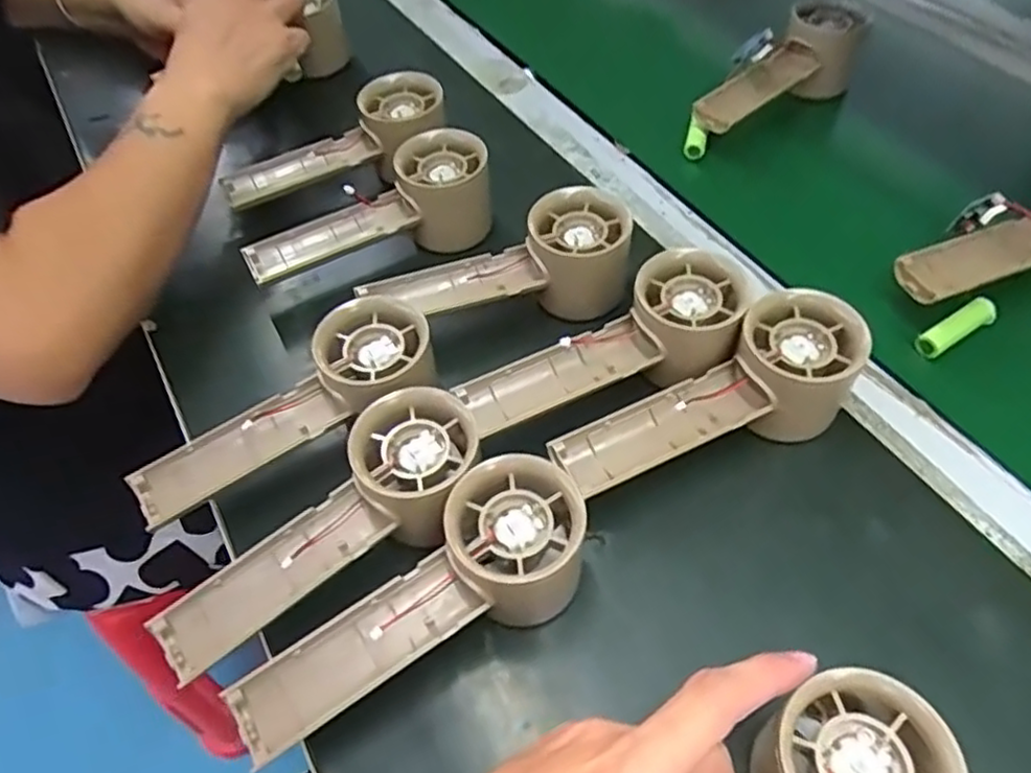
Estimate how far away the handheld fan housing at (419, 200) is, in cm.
44.2
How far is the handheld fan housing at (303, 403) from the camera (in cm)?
35.4
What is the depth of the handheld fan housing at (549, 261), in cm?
40.7
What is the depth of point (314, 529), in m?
0.295
